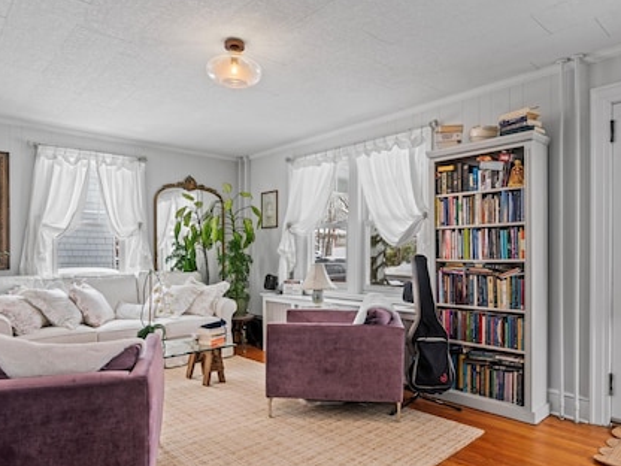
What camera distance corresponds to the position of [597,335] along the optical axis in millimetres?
2977

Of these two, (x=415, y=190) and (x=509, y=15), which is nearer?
(x=509, y=15)

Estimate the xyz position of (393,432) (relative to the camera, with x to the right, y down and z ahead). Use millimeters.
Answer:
(531, 1267, 2889)

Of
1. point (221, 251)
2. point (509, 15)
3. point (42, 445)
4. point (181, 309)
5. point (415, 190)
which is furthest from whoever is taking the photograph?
point (221, 251)

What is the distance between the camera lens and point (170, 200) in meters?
5.91

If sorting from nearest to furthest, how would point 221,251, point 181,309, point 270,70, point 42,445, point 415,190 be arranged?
point 42,445, point 270,70, point 415,190, point 181,309, point 221,251

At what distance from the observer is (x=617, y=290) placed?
2.92 meters

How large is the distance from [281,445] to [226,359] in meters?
2.33

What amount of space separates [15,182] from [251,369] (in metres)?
3.04

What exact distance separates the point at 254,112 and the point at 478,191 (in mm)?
2242

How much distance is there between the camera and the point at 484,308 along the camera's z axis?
10.9 ft

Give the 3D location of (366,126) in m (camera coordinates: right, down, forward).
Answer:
(0.58, -1.10, 4.74)

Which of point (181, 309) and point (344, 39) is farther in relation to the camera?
point (181, 309)

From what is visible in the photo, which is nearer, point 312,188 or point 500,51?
point 500,51

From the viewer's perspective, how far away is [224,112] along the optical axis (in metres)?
4.47

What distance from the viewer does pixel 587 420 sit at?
2994mm

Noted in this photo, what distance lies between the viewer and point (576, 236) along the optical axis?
10.1ft

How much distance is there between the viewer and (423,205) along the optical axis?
413 cm

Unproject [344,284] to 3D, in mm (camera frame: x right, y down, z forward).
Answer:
(378, 565, 5041)

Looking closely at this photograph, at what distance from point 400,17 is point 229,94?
1831mm

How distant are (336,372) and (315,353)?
0.63 feet

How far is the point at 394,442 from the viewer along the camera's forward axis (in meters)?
2.74

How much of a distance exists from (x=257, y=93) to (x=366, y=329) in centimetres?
217
